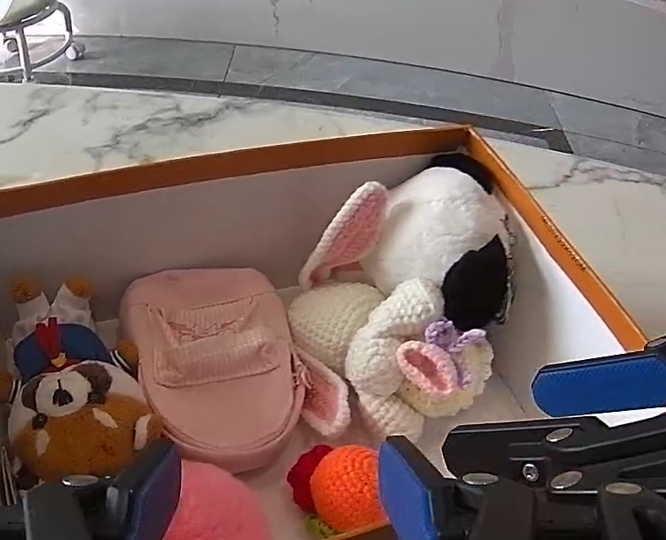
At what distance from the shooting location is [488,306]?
1.077 feet

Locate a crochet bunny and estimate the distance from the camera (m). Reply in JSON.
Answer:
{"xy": [413, 361], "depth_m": 0.314}

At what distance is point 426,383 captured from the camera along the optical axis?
0.999 feet

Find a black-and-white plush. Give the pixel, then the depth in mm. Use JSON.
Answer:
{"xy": [448, 238], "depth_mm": 329}

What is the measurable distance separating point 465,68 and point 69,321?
56.20 inches

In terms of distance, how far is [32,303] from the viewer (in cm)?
31.8

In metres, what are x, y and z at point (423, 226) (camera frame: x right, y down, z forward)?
(0.047, -0.023, 0.334)

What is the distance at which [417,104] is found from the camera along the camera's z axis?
143.7 centimetres

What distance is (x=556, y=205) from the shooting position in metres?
0.539

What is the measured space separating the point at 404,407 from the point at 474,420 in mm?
64

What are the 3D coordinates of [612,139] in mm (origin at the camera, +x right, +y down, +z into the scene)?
(683, -321, 1476)

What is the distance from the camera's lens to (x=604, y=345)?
0.301 meters

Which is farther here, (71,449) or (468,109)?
(468,109)

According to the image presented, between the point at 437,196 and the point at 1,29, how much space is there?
46.91 inches

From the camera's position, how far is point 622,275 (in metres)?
0.486

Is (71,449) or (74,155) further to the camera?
(74,155)

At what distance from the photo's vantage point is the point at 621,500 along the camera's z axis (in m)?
0.094

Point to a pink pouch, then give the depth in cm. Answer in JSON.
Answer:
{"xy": [215, 361], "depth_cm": 31.9}

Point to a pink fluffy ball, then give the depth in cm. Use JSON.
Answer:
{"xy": [211, 523], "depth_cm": 24.4}

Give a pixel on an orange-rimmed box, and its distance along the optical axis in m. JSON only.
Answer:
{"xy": [553, 238], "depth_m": 0.323}

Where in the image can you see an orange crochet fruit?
(347, 484)

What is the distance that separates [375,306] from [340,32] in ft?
4.254

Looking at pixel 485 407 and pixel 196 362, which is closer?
pixel 196 362
